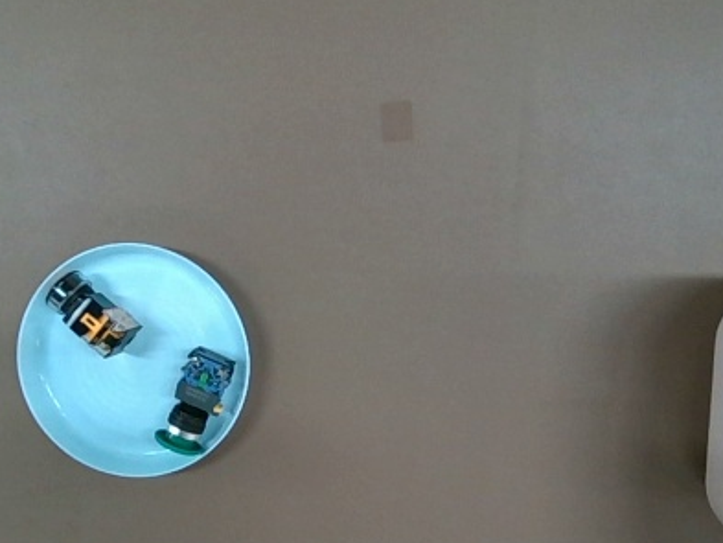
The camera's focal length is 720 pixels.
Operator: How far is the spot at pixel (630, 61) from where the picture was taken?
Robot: 538 mm
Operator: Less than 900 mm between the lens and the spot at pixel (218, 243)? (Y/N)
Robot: Y
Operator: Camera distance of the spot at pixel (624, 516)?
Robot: 557 mm
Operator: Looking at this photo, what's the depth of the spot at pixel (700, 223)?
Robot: 543 mm
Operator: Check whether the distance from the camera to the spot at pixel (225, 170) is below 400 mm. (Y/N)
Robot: N
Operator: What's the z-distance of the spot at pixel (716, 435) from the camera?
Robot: 521 mm
